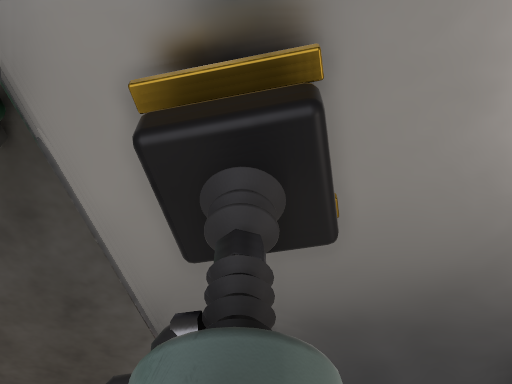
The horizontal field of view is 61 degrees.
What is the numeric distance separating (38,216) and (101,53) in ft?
4.393

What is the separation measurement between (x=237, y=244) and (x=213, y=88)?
4.8 centimetres

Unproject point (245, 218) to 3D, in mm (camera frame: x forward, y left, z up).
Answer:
(109, 3, -7)

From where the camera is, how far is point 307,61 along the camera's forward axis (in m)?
0.119

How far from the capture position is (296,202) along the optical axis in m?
0.125

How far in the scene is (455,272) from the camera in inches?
8.00

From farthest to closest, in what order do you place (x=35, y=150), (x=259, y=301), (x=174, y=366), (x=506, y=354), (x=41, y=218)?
(x=41, y=218) → (x=35, y=150) → (x=506, y=354) → (x=259, y=301) → (x=174, y=366)

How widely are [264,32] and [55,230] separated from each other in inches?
54.66

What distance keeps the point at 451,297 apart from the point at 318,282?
0.068 metres

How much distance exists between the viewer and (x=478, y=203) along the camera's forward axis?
176 millimetres

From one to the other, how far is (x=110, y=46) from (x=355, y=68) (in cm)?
7.8

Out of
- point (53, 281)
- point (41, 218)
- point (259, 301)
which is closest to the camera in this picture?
point (259, 301)

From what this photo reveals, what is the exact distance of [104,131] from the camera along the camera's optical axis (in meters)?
0.155

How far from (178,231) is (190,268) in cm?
7.3

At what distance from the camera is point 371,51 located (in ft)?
0.449

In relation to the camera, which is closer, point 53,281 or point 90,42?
point 90,42

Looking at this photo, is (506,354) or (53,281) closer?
(506,354)

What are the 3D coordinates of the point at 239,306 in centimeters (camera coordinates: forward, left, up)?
(8.9, 0.3, -2.4)

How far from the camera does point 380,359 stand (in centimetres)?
25.1

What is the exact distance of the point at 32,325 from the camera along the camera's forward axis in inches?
65.94

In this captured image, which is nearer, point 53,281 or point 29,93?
point 29,93

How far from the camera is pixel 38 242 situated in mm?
1390

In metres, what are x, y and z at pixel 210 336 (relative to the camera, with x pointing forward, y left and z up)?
(0.069, 0.007, -0.023)
